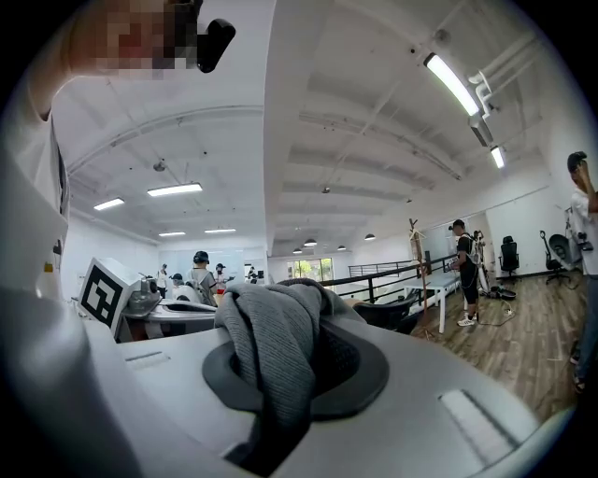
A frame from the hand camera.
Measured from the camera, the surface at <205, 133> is 189cm away.
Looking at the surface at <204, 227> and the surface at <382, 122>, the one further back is the surface at <204, 227>.
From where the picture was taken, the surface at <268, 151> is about 100cm away.
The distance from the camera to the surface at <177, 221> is 527cm.
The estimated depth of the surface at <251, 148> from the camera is 251cm.
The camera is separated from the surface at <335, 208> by 580cm.
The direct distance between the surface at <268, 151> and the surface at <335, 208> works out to 517cm.
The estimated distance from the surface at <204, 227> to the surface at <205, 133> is 496cm.
